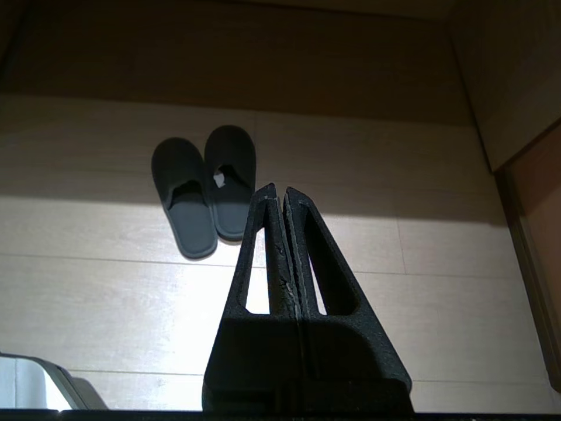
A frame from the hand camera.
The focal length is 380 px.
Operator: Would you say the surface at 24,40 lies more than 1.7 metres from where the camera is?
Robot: Nope.
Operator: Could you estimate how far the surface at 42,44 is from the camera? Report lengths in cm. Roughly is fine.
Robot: 90 centimetres.
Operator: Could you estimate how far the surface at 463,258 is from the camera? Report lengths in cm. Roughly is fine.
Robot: 82 centimetres.
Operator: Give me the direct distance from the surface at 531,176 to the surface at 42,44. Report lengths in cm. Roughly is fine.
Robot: 117 centimetres.
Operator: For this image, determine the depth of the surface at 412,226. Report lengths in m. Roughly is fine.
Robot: 0.83 metres.
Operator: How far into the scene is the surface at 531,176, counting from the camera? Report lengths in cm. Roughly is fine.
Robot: 82 centimetres.
